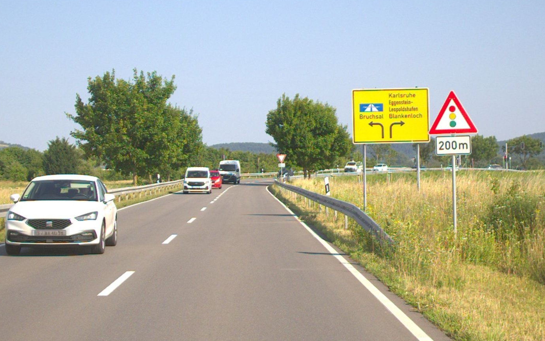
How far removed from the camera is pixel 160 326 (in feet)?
43.7

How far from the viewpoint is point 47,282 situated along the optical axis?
60.0ft

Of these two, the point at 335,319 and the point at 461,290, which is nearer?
the point at 335,319

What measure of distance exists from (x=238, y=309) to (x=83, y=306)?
1.77 m

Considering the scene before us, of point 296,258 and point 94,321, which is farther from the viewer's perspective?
point 296,258

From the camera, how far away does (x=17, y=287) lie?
57.2 feet

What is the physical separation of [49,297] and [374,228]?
40.1 ft

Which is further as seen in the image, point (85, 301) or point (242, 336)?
point (85, 301)

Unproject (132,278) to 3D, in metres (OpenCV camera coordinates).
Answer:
(-1.99, 1.52, 19.13)

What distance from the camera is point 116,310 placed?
1462 centimetres

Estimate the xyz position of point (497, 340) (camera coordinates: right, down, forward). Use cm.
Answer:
(192, 144, 1147)

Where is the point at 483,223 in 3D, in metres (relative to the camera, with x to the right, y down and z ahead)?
(3.89, 0.97, 24.79)

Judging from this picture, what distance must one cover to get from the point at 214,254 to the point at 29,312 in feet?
33.0

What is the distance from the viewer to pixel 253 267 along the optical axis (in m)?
21.1

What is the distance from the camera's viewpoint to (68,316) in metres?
14.1

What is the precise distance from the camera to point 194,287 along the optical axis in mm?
17544

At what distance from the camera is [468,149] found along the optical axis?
22.5 metres

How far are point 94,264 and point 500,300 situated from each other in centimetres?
821

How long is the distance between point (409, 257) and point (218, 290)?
3.63 metres

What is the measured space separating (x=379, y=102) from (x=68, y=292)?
27734mm

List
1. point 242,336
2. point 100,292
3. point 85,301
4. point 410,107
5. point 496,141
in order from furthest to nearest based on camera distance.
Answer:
1. point 410,107
2. point 496,141
3. point 100,292
4. point 85,301
5. point 242,336

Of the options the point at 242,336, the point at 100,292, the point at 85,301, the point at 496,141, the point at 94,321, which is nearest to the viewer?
the point at 242,336

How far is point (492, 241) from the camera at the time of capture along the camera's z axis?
25.1 meters
